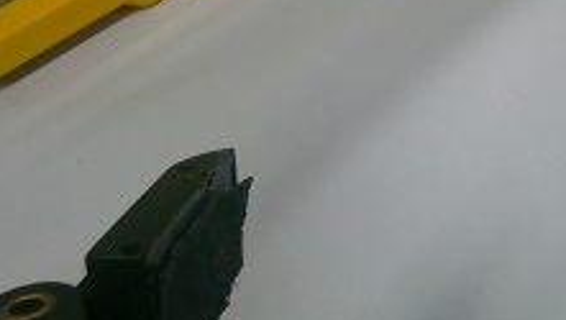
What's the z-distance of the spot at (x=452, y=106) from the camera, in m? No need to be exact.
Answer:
About 0.22 m.
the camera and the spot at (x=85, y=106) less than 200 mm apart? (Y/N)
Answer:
N
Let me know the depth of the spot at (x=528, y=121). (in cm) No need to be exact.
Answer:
Roughly 21 cm from the viewpoint.
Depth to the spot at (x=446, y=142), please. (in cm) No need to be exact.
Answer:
The camera is 21 cm from the spot at (x=446, y=142).
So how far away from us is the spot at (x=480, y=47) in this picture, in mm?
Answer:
231 mm, roughly.
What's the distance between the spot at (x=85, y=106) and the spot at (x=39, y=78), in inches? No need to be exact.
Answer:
roughly 1 in
